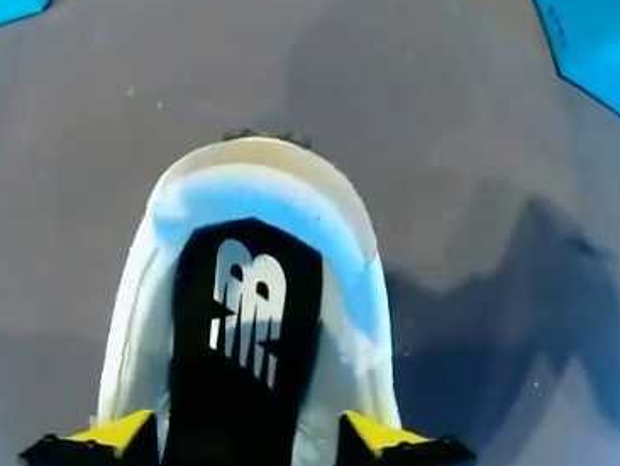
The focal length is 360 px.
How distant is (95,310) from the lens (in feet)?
0.546

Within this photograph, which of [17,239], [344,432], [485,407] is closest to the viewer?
[344,432]

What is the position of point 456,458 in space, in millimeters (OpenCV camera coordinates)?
(37, 50, 67)

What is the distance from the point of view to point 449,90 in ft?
0.681

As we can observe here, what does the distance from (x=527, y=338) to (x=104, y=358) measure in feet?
0.869

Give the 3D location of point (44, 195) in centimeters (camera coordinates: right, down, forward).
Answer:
(-15.4, -2.8, 16.8)

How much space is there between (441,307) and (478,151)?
0.328ft

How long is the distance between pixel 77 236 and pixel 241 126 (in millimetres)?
111

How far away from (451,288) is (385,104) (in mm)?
112

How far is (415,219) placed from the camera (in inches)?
7.67

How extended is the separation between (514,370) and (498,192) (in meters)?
0.114

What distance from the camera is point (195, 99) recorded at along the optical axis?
0.185 meters

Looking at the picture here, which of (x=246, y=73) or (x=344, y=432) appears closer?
(x=344, y=432)

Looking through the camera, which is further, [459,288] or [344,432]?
[459,288]

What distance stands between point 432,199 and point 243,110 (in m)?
0.116

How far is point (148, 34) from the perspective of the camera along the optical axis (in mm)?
186

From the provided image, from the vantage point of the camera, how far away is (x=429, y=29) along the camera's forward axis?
0.695 feet

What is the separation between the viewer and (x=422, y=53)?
208 mm

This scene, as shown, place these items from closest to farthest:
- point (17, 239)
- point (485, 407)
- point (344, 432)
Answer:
point (344, 432) < point (17, 239) < point (485, 407)

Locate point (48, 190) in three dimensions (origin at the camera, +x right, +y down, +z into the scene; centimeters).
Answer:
(-15.1, -3.1, 16.9)

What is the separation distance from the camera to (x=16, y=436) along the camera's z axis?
0.147m

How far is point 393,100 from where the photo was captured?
0.659 ft
